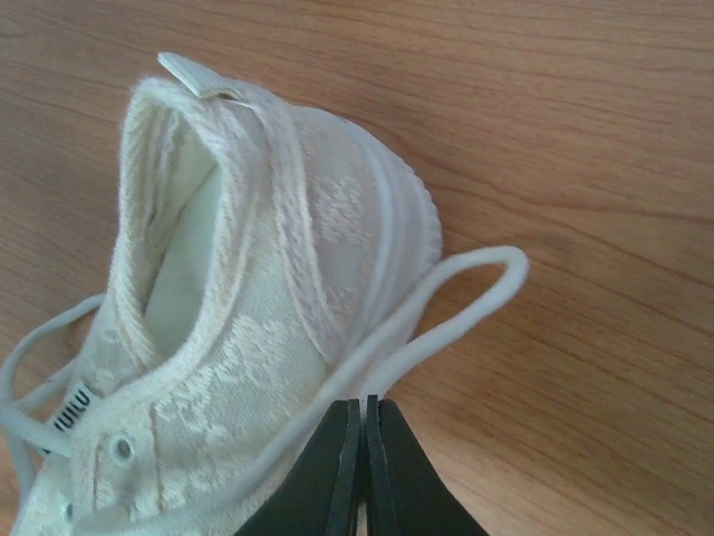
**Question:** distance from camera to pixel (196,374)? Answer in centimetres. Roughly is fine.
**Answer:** 9 centimetres

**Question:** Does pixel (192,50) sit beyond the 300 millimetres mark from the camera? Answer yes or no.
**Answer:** no

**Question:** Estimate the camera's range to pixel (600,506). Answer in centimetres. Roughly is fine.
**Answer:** 12 centimetres

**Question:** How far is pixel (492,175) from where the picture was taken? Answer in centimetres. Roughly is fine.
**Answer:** 15 centimetres

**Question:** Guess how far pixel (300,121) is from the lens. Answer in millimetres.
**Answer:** 101 millimetres

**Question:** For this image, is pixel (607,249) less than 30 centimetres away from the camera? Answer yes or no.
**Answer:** yes

